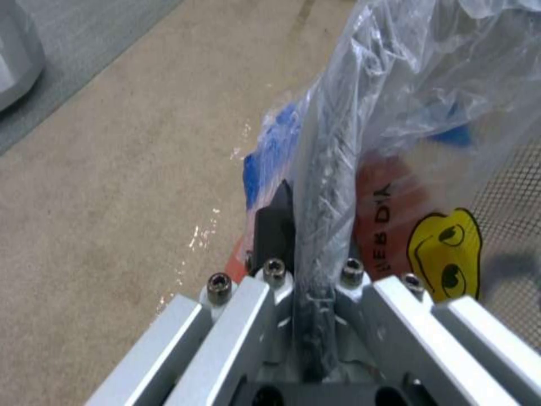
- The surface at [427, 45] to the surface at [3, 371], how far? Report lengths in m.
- 0.571 metres
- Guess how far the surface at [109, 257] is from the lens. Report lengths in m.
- 0.489 metres
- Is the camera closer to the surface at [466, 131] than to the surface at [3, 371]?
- yes
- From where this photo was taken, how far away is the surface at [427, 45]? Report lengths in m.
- 0.124 metres
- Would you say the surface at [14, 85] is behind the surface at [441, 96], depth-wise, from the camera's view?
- yes
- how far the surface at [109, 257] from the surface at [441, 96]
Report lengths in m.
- 0.527 metres
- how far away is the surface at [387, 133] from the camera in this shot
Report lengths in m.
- 0.156 metres
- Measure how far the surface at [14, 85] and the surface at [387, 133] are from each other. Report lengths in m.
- 0.937 metres
